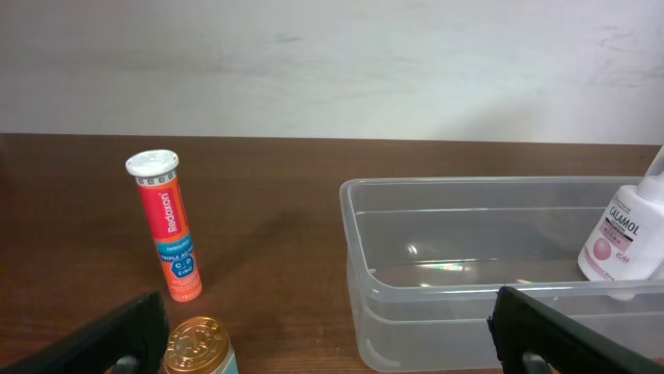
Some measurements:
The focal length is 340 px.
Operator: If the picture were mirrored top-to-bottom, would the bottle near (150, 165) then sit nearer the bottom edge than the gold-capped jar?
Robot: yes
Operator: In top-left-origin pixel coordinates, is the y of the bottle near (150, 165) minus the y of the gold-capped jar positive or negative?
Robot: negative
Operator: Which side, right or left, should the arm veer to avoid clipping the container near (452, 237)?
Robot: left
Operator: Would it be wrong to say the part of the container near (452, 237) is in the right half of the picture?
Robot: no
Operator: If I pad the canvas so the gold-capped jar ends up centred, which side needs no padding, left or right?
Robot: right
